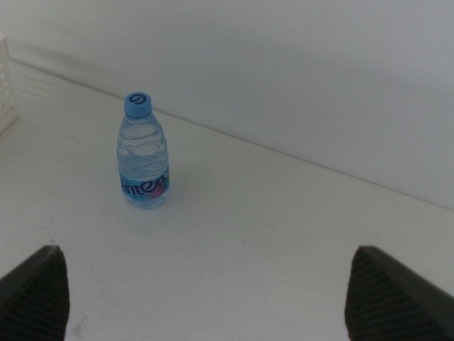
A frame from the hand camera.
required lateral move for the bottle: left
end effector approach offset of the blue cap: 420 mm
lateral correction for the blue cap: left
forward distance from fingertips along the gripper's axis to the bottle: 421 mm
